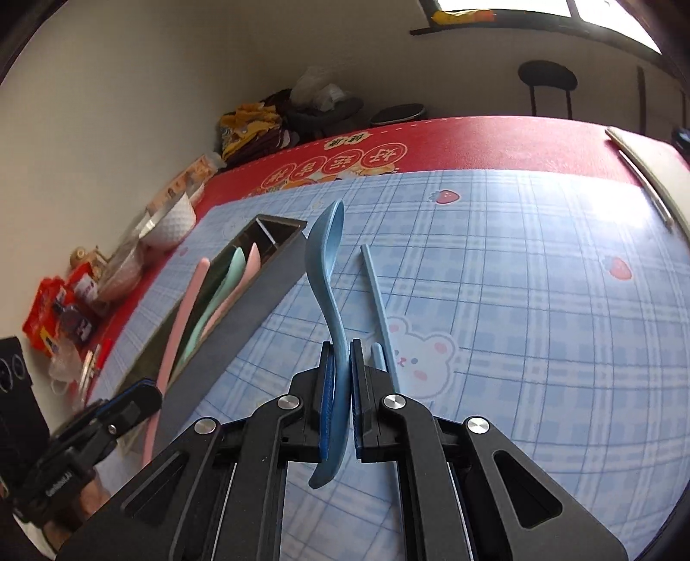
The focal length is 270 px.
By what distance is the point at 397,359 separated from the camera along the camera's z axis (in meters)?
0.16

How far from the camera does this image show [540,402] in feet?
0.35

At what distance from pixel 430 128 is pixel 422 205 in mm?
227

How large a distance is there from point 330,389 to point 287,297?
0.16 m

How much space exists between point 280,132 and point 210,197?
402mm

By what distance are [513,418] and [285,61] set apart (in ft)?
4.74

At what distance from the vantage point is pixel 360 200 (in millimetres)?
297

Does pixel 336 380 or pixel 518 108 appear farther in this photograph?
pixel 518 108

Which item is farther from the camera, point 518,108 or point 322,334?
point 518,108

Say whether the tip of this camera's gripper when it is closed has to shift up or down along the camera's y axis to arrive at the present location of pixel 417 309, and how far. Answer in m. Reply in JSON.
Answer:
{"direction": "up", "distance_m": 0.021}

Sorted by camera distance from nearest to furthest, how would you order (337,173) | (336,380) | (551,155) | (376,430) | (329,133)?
(376,430) < (336,380) < (551,155) < (337,173) < (329,133)

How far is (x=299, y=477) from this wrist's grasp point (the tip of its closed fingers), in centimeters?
8.7

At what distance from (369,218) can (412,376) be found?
0.563ft

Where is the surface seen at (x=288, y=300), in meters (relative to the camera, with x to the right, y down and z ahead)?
(-0.047, 0.012, 0.239)

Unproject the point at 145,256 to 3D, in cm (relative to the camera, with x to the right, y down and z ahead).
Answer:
(-44.3, -7.0, 48.7)

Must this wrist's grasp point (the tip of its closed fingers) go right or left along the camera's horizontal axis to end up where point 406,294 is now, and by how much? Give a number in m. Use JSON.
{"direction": "right", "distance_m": 0.047}

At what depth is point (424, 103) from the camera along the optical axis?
2.936 ft

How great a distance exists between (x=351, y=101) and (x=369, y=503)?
3.891 ft

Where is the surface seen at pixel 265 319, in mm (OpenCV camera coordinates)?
(-68, 29, 235)

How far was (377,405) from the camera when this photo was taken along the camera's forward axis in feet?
0.26

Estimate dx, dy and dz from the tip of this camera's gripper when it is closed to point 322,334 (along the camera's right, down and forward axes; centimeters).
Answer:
(-1.5, -0.1, 7.1)

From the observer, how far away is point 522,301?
14.8cm

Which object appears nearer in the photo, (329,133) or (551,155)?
(551,155)

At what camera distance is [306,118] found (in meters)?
0.87

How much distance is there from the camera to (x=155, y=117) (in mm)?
651

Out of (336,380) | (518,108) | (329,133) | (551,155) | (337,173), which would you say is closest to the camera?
(336,380)

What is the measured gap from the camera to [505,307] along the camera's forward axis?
0.497ft
